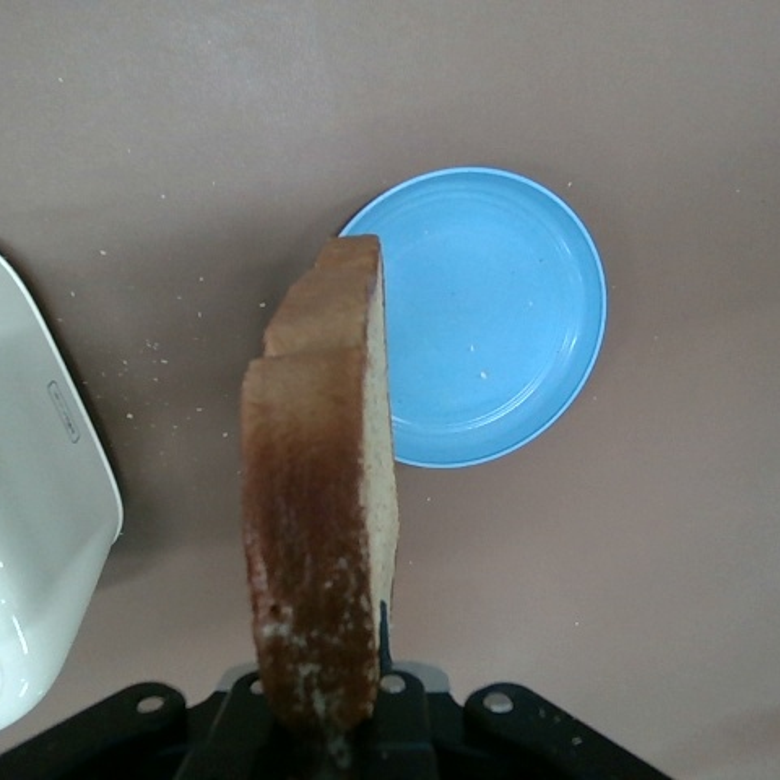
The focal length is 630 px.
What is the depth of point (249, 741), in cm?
9.4
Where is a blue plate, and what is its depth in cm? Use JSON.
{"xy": [494, 277], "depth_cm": 41.5}
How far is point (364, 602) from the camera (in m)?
0.099
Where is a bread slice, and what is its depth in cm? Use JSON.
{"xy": [320, 507], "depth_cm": 9.7}
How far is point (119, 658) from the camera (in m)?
0.482
